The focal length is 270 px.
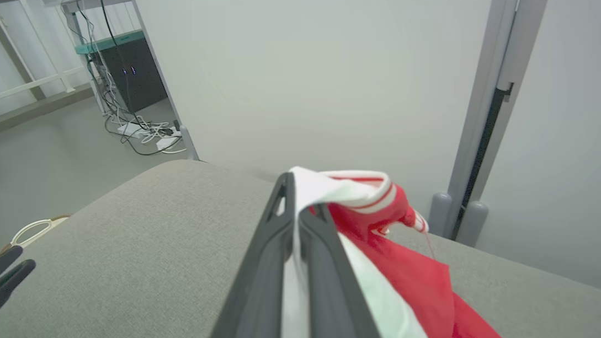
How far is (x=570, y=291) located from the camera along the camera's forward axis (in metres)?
0.297

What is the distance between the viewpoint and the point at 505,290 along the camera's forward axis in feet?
0.998

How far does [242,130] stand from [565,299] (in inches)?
33.04

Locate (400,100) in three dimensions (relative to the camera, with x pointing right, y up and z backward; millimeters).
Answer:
(207, 142, -554)

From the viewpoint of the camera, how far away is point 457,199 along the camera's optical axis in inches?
23.64

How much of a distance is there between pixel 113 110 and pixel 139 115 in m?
0.274

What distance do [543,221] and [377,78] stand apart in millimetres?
436

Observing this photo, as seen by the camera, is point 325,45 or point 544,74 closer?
point 544,74

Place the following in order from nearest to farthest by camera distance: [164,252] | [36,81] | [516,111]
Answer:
[164,252]
[516,111]
[36,81]

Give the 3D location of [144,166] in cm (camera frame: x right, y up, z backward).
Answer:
(-80.1, 1.5, -137.0)

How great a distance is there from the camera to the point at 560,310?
10.91 inches

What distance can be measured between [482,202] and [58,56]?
3.427m

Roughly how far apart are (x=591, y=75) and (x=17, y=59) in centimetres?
352.4

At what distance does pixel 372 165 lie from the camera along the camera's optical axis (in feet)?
2.220

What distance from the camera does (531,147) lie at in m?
0.466

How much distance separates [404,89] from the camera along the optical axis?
1.768ft

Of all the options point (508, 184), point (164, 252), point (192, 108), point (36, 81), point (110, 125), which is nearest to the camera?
point (164, 252)

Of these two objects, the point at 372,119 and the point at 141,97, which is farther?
the point at 141,97

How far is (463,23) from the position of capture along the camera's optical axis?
0.429 m

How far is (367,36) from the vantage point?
1.724 ft

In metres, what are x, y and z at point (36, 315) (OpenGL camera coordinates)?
(-0.339, -0.188, -0.326)

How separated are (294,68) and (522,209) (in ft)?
1.900
